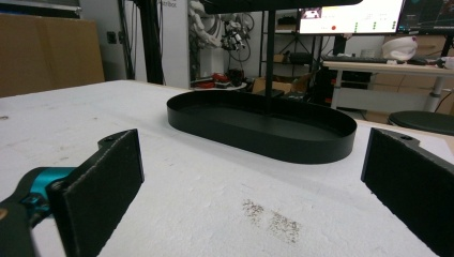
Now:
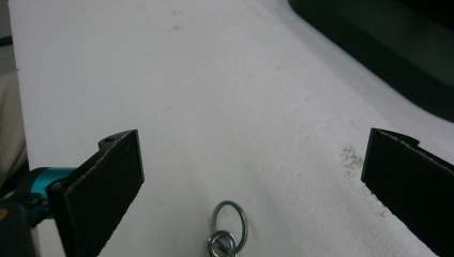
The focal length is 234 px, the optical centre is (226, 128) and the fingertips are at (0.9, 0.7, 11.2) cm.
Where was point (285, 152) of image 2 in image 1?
[192, 223]
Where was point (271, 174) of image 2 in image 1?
[182, 246]
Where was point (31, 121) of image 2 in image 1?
out of view
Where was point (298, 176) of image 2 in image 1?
[210, 239]
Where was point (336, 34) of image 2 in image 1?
[211, 133]
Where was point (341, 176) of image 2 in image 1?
[248, 224]
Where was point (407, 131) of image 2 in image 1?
[287, 178]
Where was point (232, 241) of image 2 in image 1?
out of view
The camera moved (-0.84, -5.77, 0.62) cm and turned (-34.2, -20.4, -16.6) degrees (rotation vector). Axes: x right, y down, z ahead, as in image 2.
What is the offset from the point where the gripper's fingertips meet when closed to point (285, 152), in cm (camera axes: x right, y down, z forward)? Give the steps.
Same point in image 1: (192, 223)
Lens distortion: small
Without the rotation = (192, 223) rotated by (34.2, 20.4, 16.6) degrees = (273, 78)
Disparity in y = 78 - 152 = -74 px
Pixels from centre = 78 - 128 = -50 px
Depth = (focal length × move down - pixels from centre × move ahead) / disparity = (234 × (-5.77) - (-50) × 0.62) / (-74) = (-1350.18 - (-31)) / (-74) = -1319.18 / (-74) = 17.8 cm
Right of the camera = (x - centre x) × depth / focal length = (285 - 226) × 17.8 / 234 = 4.5 cm
Down from the camera = (y - centre y) × depth / focal length = (152 - 128) × 17.8 / 234 = 1.8 cm
Offset = (right, down, depth) - fingertips = (4.5, 1.8, 17.8) - (0.9, 0.7, 11.2) = (3.6, 1.1, 6.6) cm
Between the fingers? no
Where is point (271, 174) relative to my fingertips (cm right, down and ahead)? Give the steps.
Same point in image 1: (182, 246)
Lens distortion: small
Without the rotation = (182, 246) rotated by (34.2, 20.4, 16.6) degrees = (259, 94)
Disparity in y = 94 - 174 = -80 px
Pixels from centre = 94 - 128 = -34 px
Depth = (focal length × move down - pixels from centre × move ahead) / disparity = (234 × (-5.77) - (-34) × 0.62) / (-80) = (-1350.18 - (-21.08)) / (-80) = -1329.1 / (-80) = 16.6 cm
Right of the camera = (x - centre x) × depth / focal length = (271 - 226) × 16.6 / 234 = 3.2 cm
Down from the camera = (y - centre y) × depth / focal length = (174 - 128) × 16.6 / 234 = 3.3 cm
Offset = (right, down, depth) - fingertips = (3.2, 3.3, 16.6) - (0.9, 0.7, 11.2) = (2.3, 2.6, 5.4) cm
Between the fingers? no
